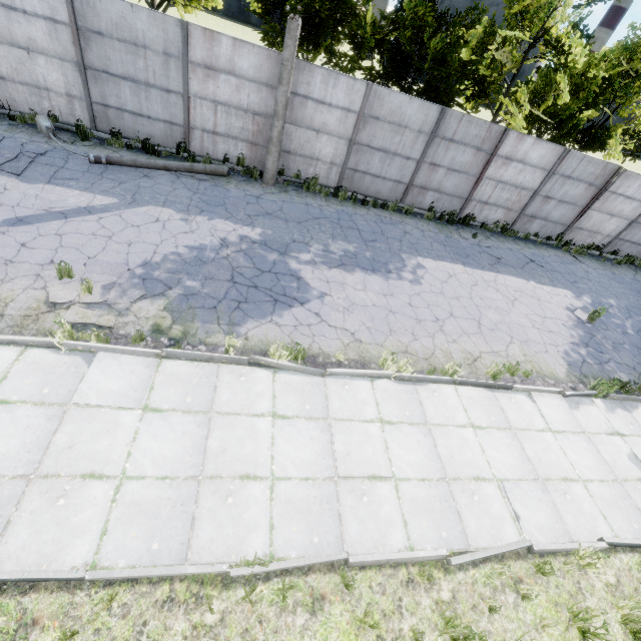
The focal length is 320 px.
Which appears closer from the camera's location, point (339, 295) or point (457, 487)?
point (457, 487)

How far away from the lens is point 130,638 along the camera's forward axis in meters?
3.30

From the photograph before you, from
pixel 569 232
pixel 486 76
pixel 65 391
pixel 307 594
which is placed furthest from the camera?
pixel 569 232

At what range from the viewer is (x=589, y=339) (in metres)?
10.2

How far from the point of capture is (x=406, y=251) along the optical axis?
36.2 feet

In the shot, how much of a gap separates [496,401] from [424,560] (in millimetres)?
3923

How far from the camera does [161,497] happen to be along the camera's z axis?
13.8ft

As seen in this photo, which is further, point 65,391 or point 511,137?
point 511,137

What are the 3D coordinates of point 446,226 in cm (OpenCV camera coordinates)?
(536, -399, 1366)

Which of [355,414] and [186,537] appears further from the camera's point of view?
[355,414]

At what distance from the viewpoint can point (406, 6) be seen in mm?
11625

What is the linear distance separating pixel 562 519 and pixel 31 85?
17766mm

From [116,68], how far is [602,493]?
1670 centimetres

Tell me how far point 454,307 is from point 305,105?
8548mm

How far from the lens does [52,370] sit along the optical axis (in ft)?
16.4

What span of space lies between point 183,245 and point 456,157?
36.7 ft

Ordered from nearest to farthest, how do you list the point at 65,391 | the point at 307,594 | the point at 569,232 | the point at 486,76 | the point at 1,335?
1. the point at 307,594
2. the point at 65,391
3. the point at 1,335
4. the point at 486,76
5. the point at 569,232

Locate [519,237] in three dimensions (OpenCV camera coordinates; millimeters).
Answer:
(9397, -3905, 15148)

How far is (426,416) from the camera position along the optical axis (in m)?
6.31

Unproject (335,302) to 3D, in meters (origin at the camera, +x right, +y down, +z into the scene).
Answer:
(0.36, -0.44, 8.04)

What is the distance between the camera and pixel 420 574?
4305 mm

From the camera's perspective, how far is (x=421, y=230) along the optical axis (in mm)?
12656

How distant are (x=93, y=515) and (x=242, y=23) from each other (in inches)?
2761
